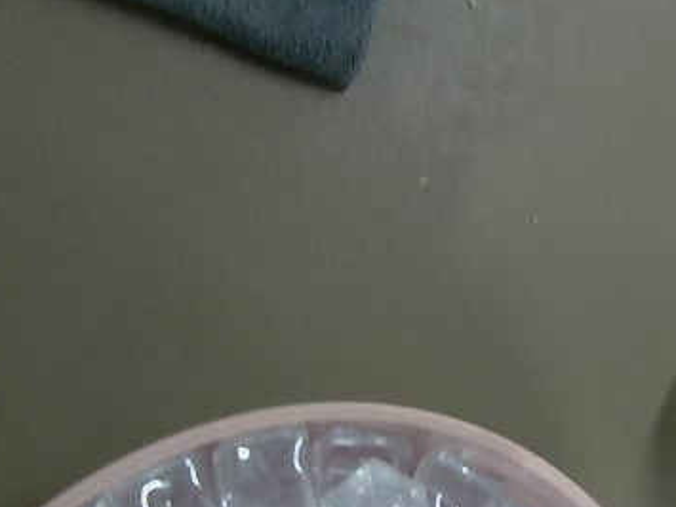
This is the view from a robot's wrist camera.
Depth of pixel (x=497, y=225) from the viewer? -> 32 cm
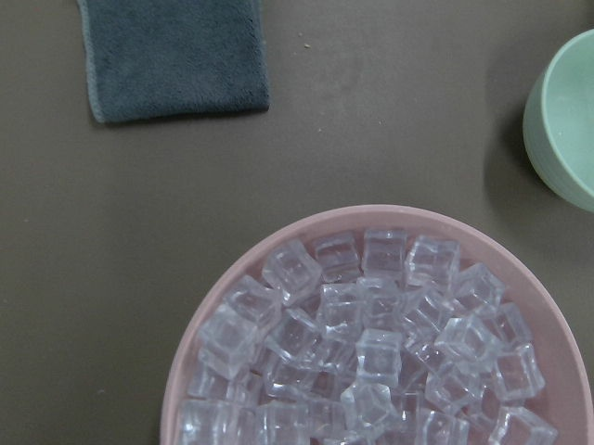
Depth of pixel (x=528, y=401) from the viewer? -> 23 cm
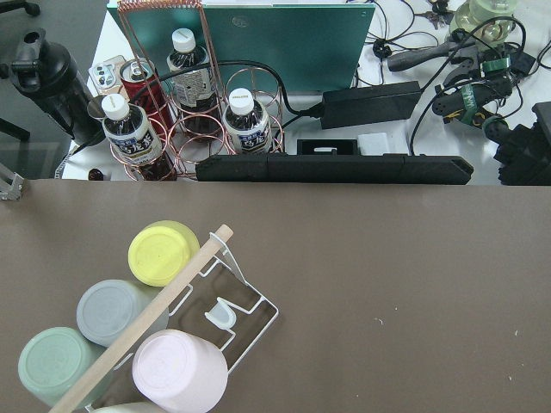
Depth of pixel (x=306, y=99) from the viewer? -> 74 cm
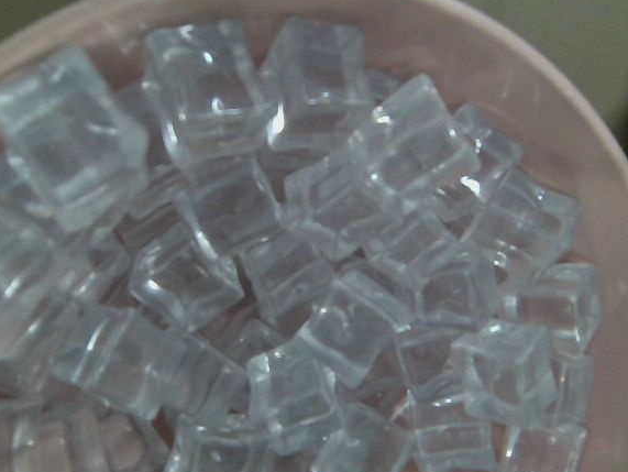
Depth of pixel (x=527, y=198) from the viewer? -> 14 cm
